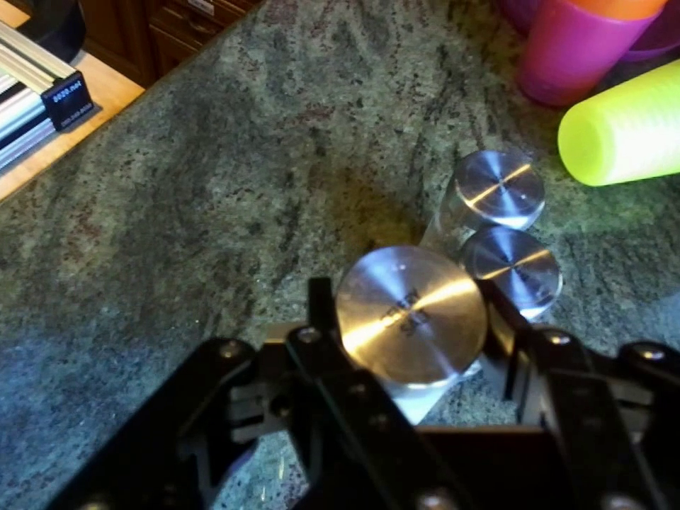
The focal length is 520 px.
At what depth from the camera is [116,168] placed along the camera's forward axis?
338 mm

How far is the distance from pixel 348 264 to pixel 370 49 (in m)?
0.206

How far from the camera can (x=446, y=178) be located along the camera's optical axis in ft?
1.211

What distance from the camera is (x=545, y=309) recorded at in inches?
8.68

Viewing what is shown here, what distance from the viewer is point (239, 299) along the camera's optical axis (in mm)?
300

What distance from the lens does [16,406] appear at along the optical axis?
0.254 meters

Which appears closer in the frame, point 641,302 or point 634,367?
point 634,367

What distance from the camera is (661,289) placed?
0.343 m

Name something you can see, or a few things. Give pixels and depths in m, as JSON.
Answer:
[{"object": "metal lid", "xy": [414, 319], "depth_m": 0.145}, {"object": "yellow-green cup", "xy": [652, 122], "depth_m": 0.341}]

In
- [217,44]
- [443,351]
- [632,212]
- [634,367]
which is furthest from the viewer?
[217,44]

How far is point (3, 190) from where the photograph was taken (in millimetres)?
370

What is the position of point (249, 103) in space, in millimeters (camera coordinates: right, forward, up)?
(-67, 383, 112)

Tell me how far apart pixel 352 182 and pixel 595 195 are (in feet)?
0.562

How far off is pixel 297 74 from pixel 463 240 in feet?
0.714

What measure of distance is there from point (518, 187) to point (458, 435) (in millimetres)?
179

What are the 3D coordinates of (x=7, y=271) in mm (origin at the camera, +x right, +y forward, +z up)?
(-194, 290, -10)

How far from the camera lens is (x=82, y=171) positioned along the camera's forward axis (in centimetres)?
33.3

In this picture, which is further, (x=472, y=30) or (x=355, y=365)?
(x=472, y=30)
